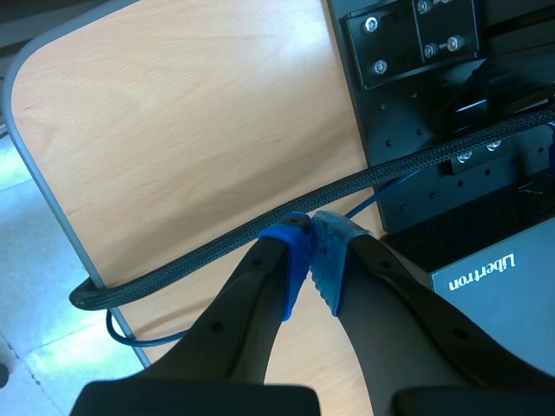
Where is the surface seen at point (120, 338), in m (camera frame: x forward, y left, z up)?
(0.285, 0.134, -0.104)

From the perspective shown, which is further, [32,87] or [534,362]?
[534,362]

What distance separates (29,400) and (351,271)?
1.393 metres

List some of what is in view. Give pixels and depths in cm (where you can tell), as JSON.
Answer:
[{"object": "black braided cable", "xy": [200, 255]}, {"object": "black panel", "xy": [416, 96], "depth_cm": 27.8}]

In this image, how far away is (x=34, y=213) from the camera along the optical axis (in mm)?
926

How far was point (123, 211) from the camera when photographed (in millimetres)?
256

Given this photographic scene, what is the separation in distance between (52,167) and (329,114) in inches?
8.20

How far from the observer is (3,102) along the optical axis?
0.726 ft

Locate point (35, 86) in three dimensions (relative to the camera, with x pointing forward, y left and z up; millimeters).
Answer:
(222, 161, 85)

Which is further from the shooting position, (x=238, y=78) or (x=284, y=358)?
(x=284, y=358)

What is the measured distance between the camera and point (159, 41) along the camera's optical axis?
231mm

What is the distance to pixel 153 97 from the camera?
0.240 meters

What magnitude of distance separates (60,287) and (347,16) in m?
1.084

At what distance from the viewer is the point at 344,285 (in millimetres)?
107

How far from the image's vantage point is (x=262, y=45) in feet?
0.813

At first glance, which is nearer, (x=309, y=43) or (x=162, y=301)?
(x=309, y=43)

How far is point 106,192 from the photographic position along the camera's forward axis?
0.249 metres

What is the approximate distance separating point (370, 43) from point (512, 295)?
0.222m
